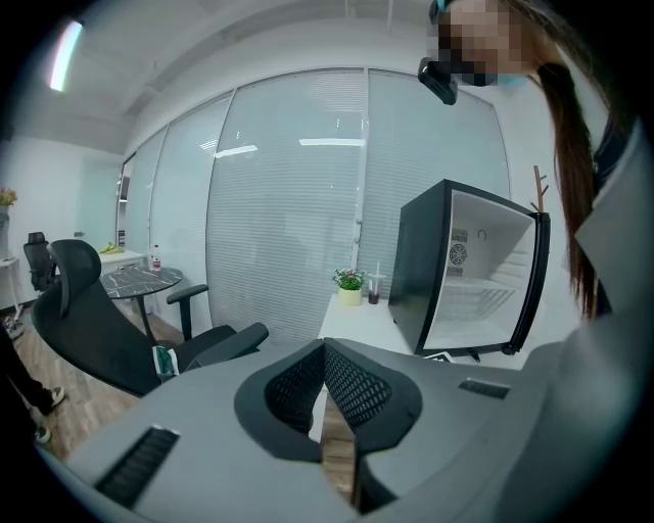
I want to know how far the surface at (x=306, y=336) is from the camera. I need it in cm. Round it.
95 centimeters
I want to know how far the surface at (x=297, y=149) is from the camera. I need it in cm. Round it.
81 centimeters
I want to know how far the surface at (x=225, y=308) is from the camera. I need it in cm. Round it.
103 centimeters
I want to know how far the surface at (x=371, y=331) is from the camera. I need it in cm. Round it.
51 centimeters
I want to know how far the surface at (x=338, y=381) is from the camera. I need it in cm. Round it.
8 centimeters
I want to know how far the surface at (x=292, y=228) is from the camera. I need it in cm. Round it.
87 centimeters
